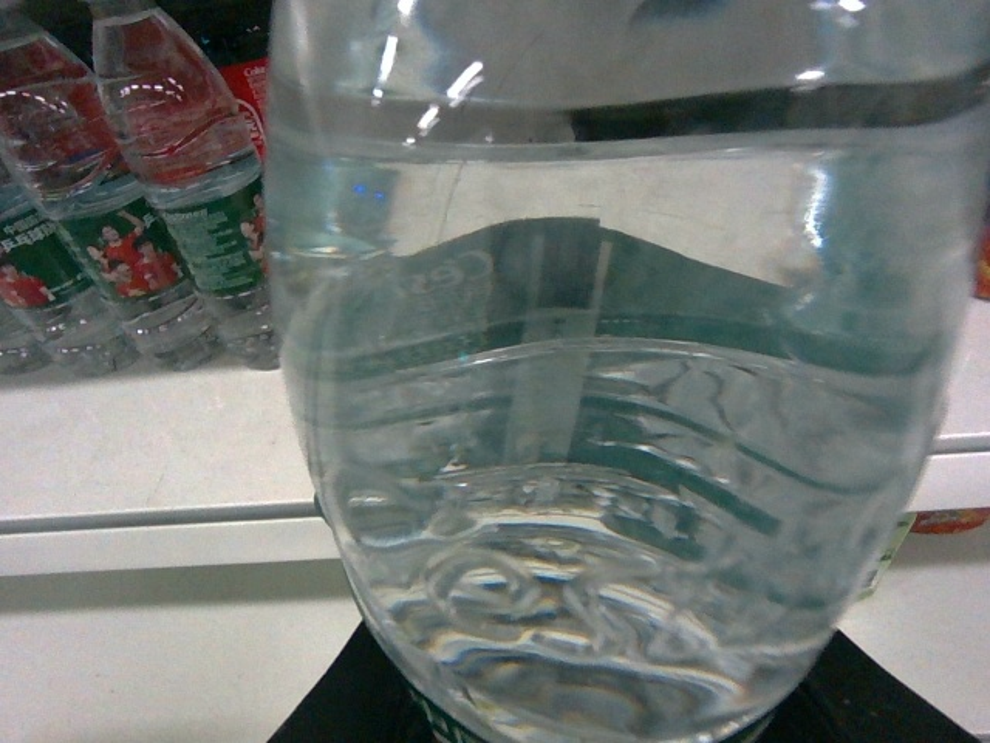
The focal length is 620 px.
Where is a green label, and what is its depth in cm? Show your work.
Location: (218, 232)
Endpoints: (213, 202), (243, 290)
Apparent size = √((243 - 213)² + (290 - 202)²) = 93 px
Actual size ≈ 5.2 cm
Depth = focal length · actual size / apparent size = 620 · 5.2 / 93 = 34.7 cm
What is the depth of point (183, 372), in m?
0.413
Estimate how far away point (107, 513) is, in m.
0.333
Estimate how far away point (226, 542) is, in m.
0.330
